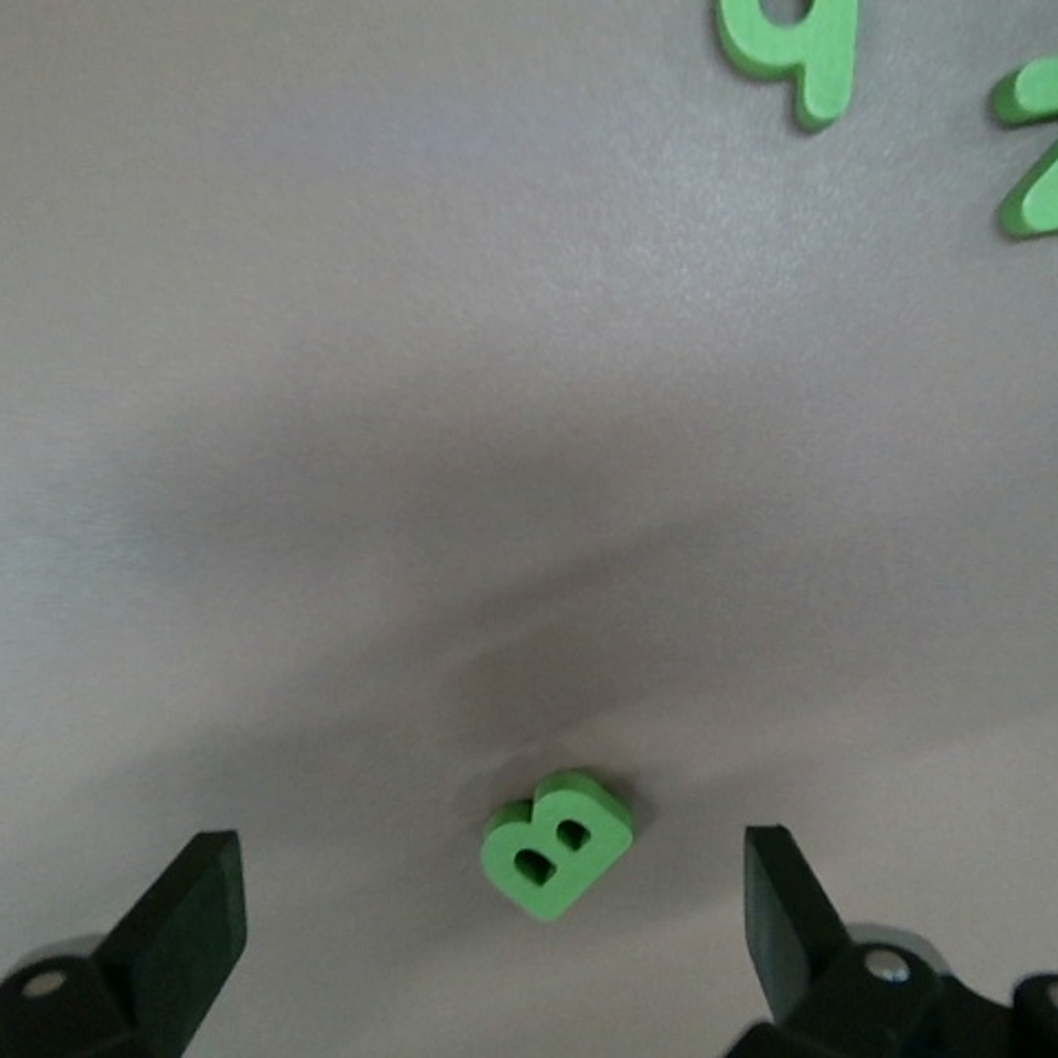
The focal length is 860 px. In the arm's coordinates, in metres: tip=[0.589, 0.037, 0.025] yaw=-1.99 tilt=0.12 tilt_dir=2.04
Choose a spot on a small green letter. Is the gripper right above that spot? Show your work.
Small green letter: pixel (549, 847)
Spot straight below the gripper: (512, 769)
Offset right in the picture: about 0.009 m
Offset up in the picture: about -0.017 m
Picture right, in the arm's axes = (cos(yaw), sin(yaw)) = (cos(-1.99), sin(-1.99)) = (-0.407, -0.913)
Picture up, in the arm's axes = (-sin(yaw), cos(yaw)) = (0.913, -0.407)
Move = offset right * picture right + offset up * picture up = 0.009 * (-0.407, -0.913) + (-0.017) * (0.913, -0.407) = (-0.019, -0.001) m
Goal = tip + move = (0.589, 0.037) + (-0.019, -0.001) = (0.570, 0.036) m
Length of the move = sqrt((-0.019)^2 + (-0.001)^2) = 0.019 m
Lined up (within 0.02 m)? 0.019 < 0.02, so yes
